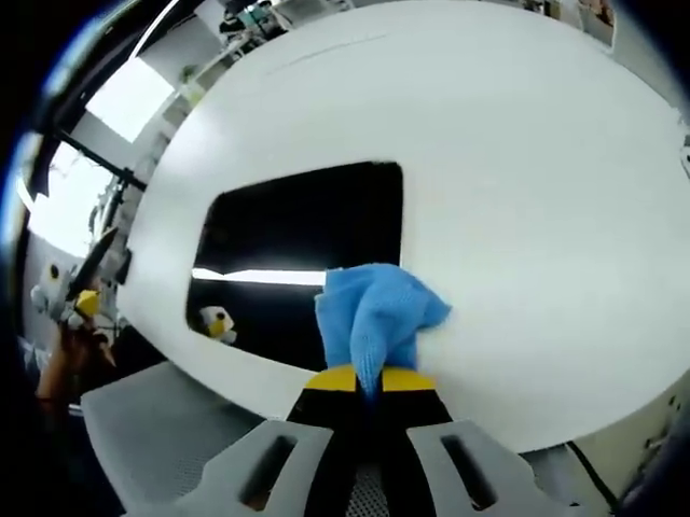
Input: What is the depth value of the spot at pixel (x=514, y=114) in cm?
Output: roughly 14.5 cm
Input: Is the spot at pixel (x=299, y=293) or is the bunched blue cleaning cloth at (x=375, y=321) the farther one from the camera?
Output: the spot at pixel (x=299, y=293)
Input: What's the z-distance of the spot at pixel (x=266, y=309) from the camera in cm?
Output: roughly 16.3 cm
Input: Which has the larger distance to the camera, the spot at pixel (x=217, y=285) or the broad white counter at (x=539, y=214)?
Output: the spot at pixel (x=217, y=285)
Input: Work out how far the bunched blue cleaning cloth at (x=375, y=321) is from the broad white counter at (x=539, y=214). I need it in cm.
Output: roughly 13.6 cm
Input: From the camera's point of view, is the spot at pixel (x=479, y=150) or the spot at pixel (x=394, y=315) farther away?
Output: the spot at pixel (x=479, y=150)
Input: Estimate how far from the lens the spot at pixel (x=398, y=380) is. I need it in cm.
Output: roughly 8.5 cm
